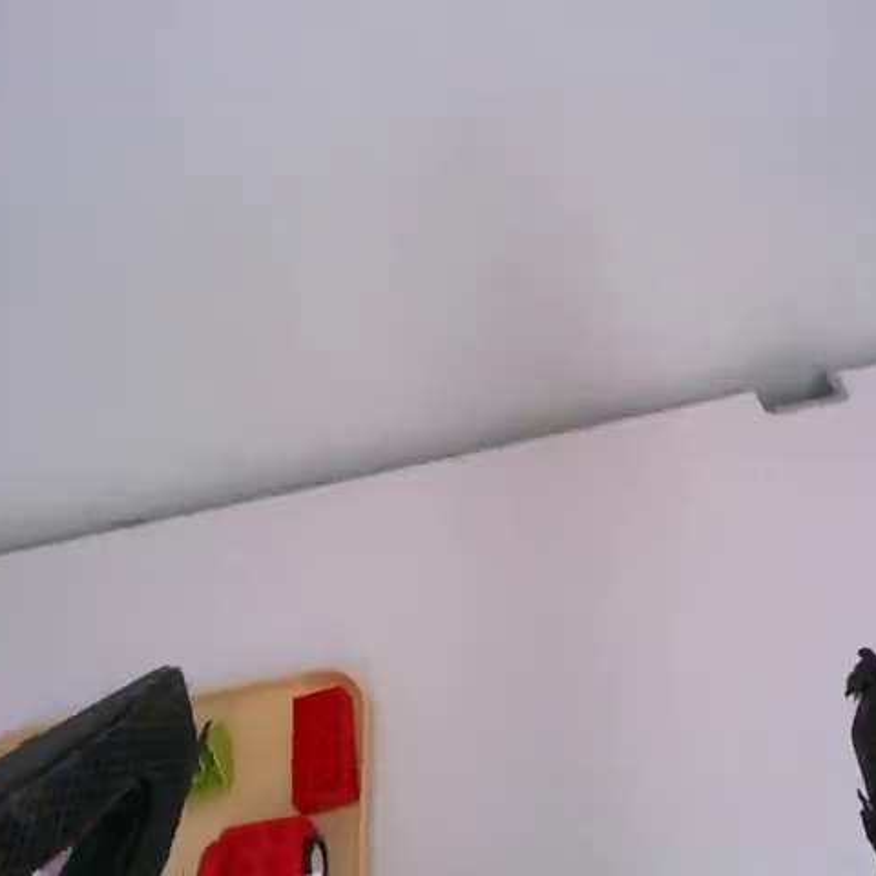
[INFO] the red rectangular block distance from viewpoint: 406 millimetres
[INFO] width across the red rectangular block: 37 millimetres
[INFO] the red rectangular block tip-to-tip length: 67 millimetres
